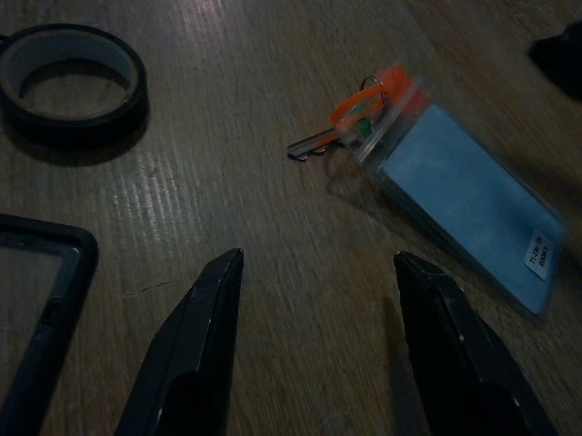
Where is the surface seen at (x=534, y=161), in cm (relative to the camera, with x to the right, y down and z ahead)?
(12.2, -2.9, 18.1)

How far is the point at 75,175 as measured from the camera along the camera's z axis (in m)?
0.113

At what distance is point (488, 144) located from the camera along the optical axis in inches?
6.93

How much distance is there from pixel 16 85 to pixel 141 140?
0.141 ft

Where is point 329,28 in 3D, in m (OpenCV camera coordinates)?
(0.019, -0.094, 0.177)

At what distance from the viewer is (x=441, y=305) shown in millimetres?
80

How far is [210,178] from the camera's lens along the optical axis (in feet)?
0.409

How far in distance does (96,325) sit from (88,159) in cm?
5.3

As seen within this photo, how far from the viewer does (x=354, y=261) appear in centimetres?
12.9

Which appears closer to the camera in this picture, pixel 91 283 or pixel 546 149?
pixel 91 283

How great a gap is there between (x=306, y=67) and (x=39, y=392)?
0.487 feet

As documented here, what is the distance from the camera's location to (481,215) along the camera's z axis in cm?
14.6

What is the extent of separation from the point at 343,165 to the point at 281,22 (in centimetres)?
8.0

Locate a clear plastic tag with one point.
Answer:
(459, 213)

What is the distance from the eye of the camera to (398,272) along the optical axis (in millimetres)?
107

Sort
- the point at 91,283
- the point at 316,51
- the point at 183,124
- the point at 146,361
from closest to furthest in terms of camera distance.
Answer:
the point at 146,361
the point at 91,283
the point at 183,124
the point at 316,51

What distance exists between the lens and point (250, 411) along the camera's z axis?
0.099m

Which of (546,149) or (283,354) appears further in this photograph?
(546,149)

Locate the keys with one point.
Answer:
[338, 127]
